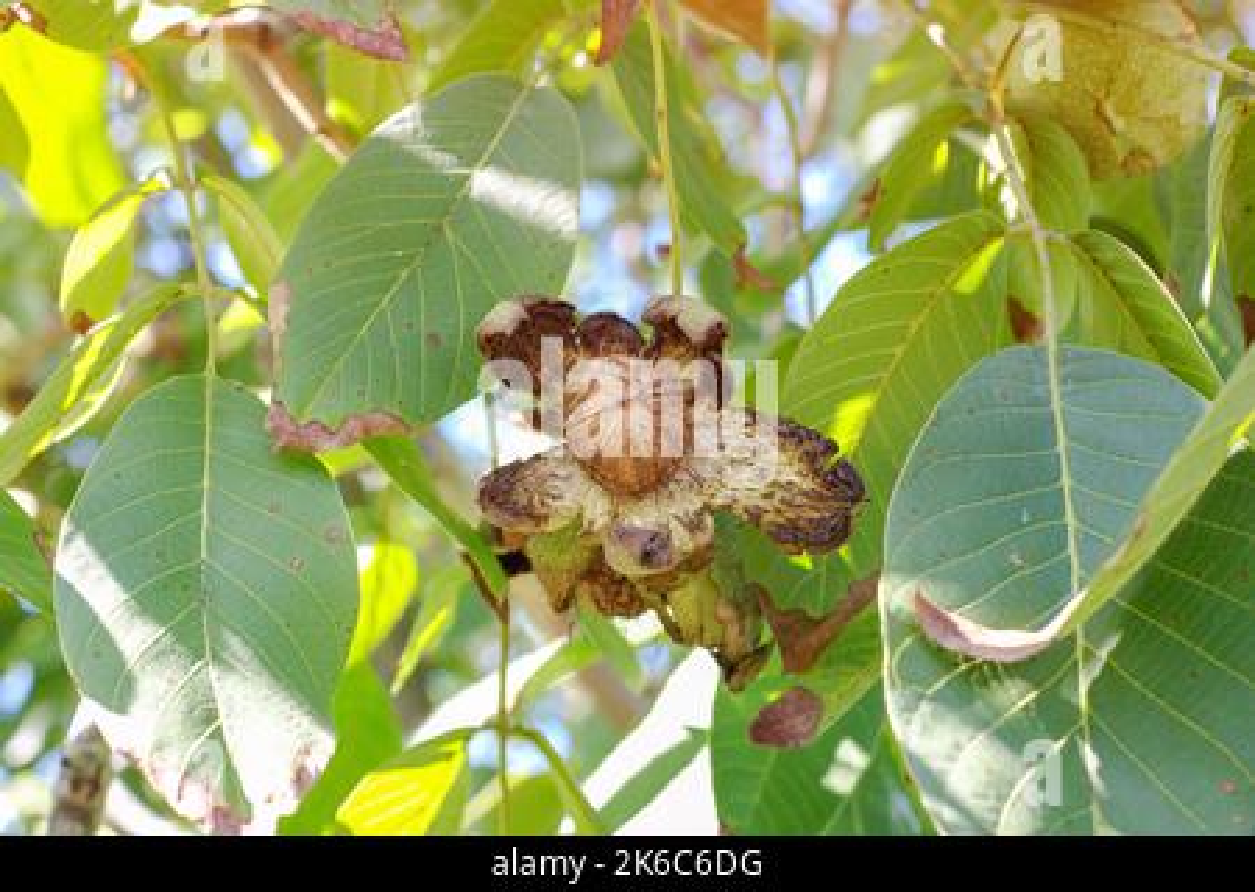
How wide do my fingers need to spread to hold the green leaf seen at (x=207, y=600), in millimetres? 71
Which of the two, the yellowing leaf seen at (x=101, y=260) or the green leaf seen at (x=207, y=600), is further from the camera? yellowing leaf
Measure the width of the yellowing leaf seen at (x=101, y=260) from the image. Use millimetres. 19
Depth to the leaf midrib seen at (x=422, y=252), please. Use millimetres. 786
